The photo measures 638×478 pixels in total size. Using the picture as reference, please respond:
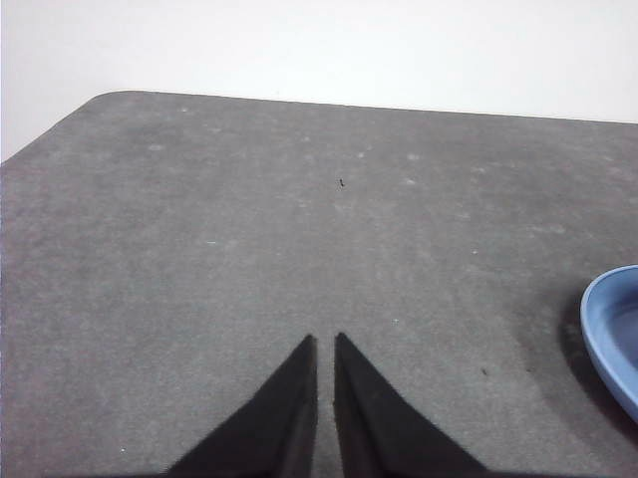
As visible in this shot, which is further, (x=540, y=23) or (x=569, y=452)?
(x=540, y=23)

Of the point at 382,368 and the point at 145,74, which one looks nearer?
the point at 382,368

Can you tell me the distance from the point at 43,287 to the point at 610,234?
0.477 metres

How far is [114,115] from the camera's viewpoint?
0.601m

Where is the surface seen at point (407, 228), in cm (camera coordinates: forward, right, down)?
(41.1, 7.3, -1.0)

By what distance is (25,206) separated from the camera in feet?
1.297

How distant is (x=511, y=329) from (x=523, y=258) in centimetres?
9.7

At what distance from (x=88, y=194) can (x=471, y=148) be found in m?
0.453

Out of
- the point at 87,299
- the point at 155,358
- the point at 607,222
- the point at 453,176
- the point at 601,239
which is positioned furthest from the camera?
the point at 453,176

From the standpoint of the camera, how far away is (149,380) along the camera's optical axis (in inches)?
9.90

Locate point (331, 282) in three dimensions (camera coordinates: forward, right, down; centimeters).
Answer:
(33.6, 0.4, 3.2)

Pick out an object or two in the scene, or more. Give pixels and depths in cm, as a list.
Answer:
- blue plate (613,334): 31.0 cm

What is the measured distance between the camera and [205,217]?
401 mm

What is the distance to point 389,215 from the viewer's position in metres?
0.429

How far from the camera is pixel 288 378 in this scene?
0.096m

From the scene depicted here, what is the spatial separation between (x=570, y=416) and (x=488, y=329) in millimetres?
71

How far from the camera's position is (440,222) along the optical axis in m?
0.424

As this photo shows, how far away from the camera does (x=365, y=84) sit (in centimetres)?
70.4
